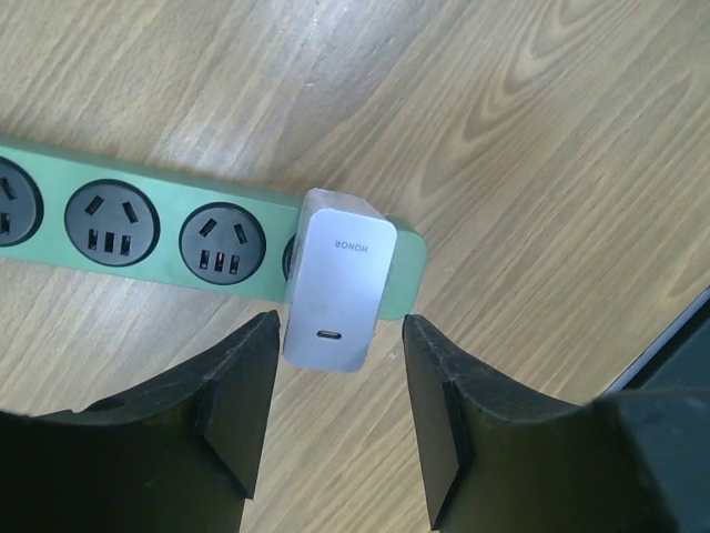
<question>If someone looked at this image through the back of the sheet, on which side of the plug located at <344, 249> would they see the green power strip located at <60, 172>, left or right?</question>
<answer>right</answer>
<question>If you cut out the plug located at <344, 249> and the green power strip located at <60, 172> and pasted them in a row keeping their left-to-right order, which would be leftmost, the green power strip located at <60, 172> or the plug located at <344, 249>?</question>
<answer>the green power strip</answer>
